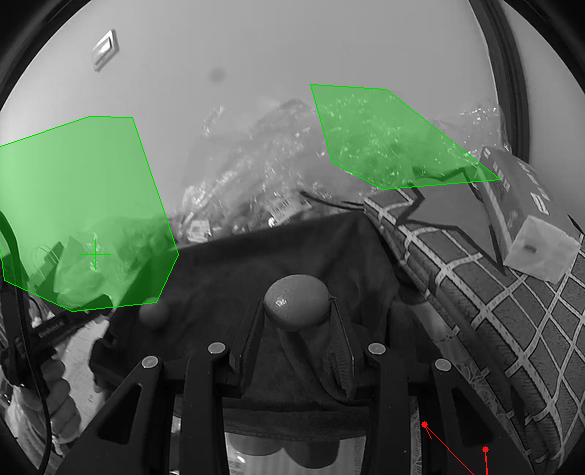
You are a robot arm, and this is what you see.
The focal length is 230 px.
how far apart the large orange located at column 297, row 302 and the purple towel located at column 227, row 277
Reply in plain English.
From the large orange located at column 297, row 302 to the purple towel located at column 227, row 277 it is 7.2 inches.
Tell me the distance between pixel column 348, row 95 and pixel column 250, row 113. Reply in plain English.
Pixel column 348, row 95 and pixel column 250, row 113 are 6.8 inches apart.
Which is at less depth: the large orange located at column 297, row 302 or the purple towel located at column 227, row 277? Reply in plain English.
Measured from the camera, the closer of the large orange located at column 297, row 302 and the purple towel located at column 227, row 277 is the large orange.
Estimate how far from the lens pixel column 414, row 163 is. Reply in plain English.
The distance between the lens and pixel column 414, row 163 is 11.2 inches.
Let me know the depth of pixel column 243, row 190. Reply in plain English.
From the lens, pixel column 243, row 190 is about 14.2 inches away.
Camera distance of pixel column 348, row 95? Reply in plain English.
Measured from the camera, pixel column 348, row 95 is 12.1 inches away.
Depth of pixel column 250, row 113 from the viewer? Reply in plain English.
The photo places pixel column 250, row 113 at a depth of 13.2 inches.
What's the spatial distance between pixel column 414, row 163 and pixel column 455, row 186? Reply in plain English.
As the crow flies, pixel column 414, row 163 to pixel column 455, row 186 is 3.5 inches.
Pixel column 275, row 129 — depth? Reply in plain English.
The depth of pixel column 275, row 129 is 13.2 inches.
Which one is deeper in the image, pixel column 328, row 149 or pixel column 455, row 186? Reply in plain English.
Of pixel column 455, row 186 and pixel column 328, row 149, the one sitting further away is pixel column 328, row 149.
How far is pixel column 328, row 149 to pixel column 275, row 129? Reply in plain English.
Straight-line distance, pixel column 328, row 149 to pixel column 275, row 129: 3.7 inches.
